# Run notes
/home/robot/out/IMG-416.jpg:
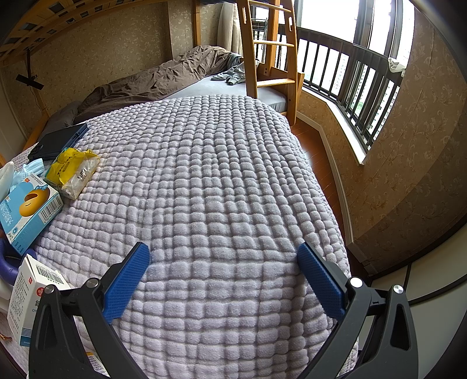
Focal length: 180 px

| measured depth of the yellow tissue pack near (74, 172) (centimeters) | 12.5 |
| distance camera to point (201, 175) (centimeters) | 13.8 |
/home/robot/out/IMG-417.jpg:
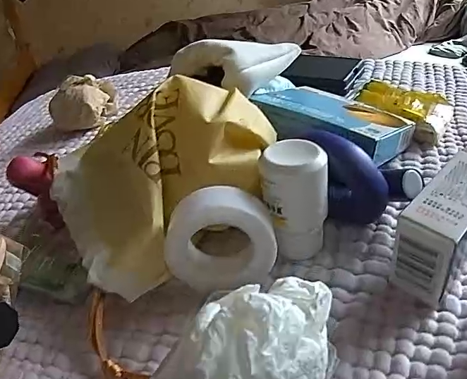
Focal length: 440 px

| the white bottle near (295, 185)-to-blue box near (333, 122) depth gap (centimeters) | 5.0 |
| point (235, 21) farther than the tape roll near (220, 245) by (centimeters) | 164.5 |
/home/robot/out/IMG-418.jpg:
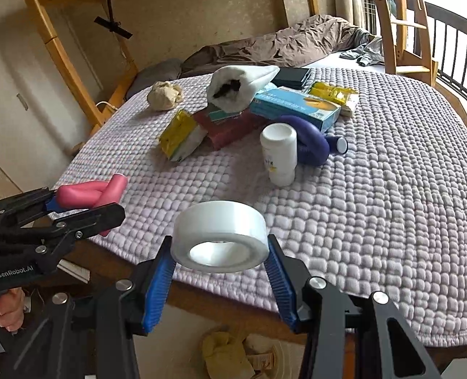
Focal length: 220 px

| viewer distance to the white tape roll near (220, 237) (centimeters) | 8.9 |
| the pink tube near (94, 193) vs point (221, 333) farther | point (221, 333) |
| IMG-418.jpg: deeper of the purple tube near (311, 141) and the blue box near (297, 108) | blue box |
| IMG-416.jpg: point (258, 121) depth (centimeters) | 18.4 |
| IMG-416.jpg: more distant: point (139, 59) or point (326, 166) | point (139, 59) |
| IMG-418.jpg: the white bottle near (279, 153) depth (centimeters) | 17.5 |
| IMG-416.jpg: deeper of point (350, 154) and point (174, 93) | point (174, 93) |
